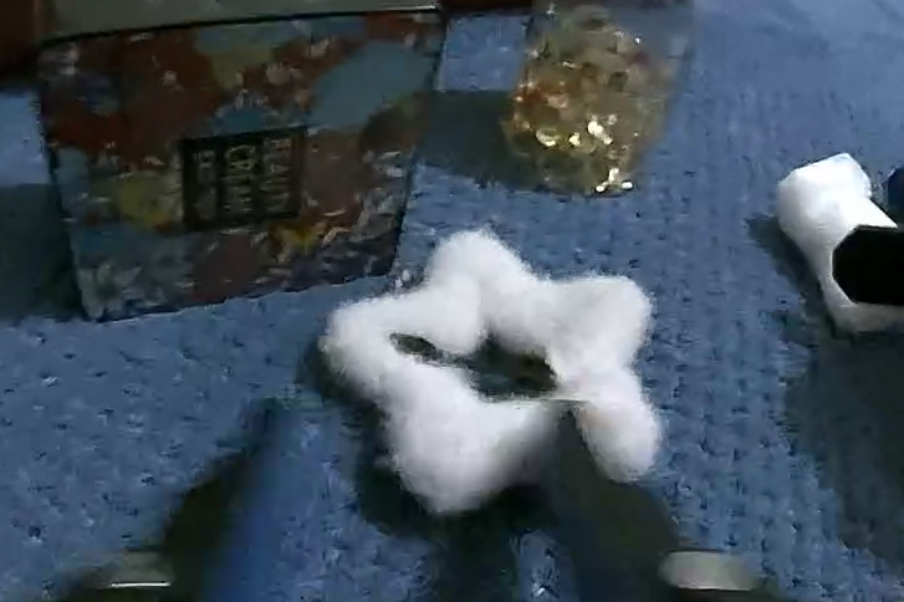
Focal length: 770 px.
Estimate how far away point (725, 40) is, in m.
0.282
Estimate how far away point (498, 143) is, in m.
0.206
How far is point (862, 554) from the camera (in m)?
0.126
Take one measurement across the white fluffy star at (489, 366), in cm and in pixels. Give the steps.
True span ~ 5.5 cm
Endpoints: (360, 391), (645, 338)
Span in the image = sqrt((645 - 360)**2 + (391 - 338)**2) = 290 px
